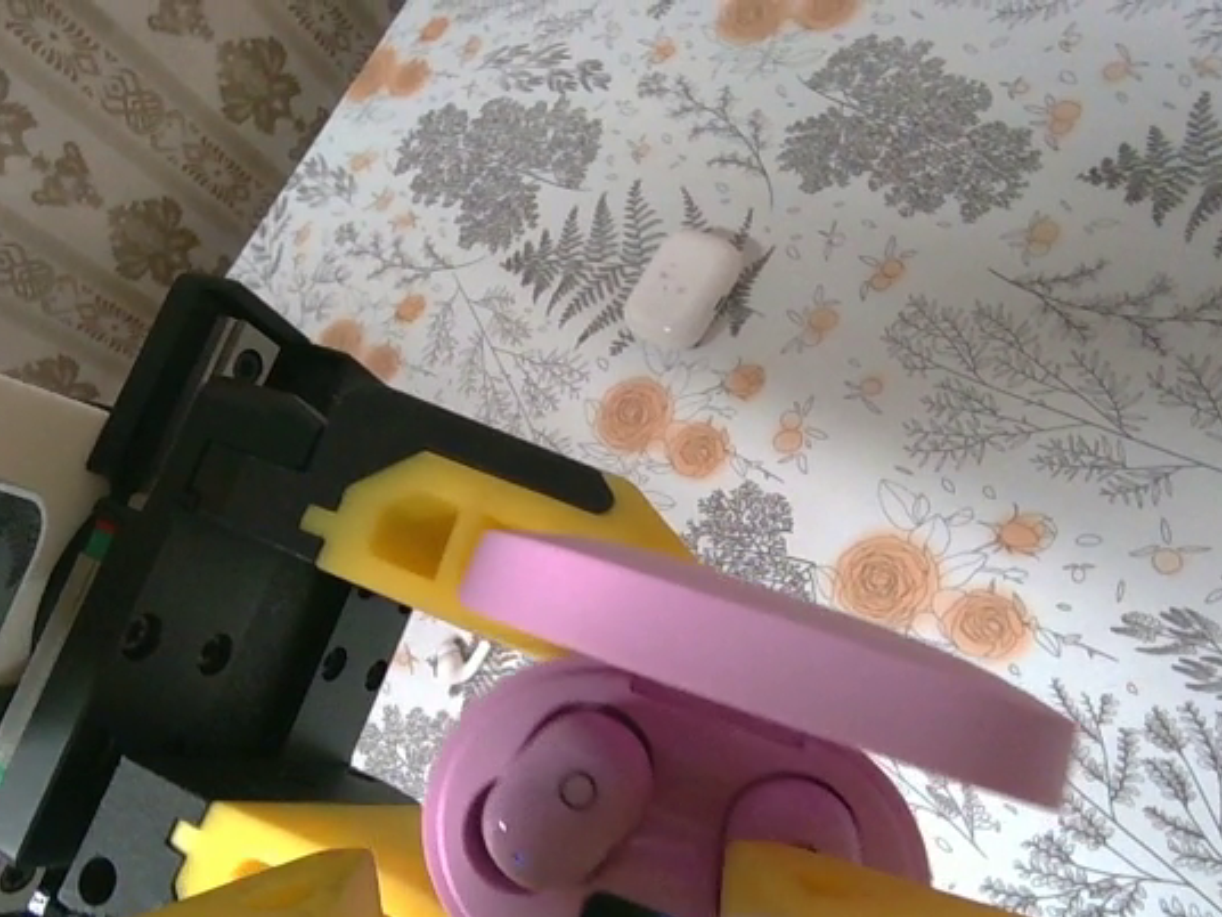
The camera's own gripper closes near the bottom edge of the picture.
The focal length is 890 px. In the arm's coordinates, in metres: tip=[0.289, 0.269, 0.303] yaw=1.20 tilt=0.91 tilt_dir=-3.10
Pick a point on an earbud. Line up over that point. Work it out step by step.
Earbud: pixel (571, 797)
Spot straight below the gripper: (575, 886)
Error right in the image ≈ 0.001 m
Error up in the image ≈ 0.009 m
Image right, in the arm's axes = (cos(yaw), sin(yaw)) = (cos(1.20), sin(1.20)) = (0.362, 0.932)
Image up, in the arm's axes = (-sin(yaw), cos(yaw)) = (-0.932, 0.362)
Move = error right × image right + error up × image up = 0.001 × (0.362, 0.932) + 0.009 × (-0.932, 0.362) = (-0.008, 0.004) m
Target = tip + move = (0.289, 0.269) + (-0.008, 0.004) = (0.281, 0.273) m
Length of the move = √((-0.008)² + 0.004²) = 0.009 m
Already lined up (within 0.02 m)? 0.009 < 0.02, so yes
